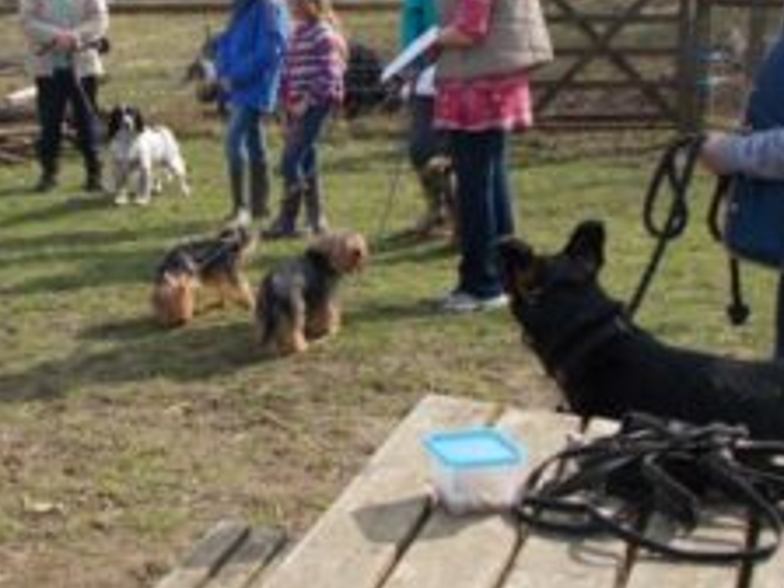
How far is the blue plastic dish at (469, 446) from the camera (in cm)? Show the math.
Edges: (425, 451), (521, 444)
Physical span ≈ 17.2 cm
Span in pixels = √((521 - 425)² + (451 - 444)²) = 96 px
Focal length ≈ 1310 px
Depth = focal length · physical span / span in pixels = 1310 · 17.2 / 96 = 234.7 cm
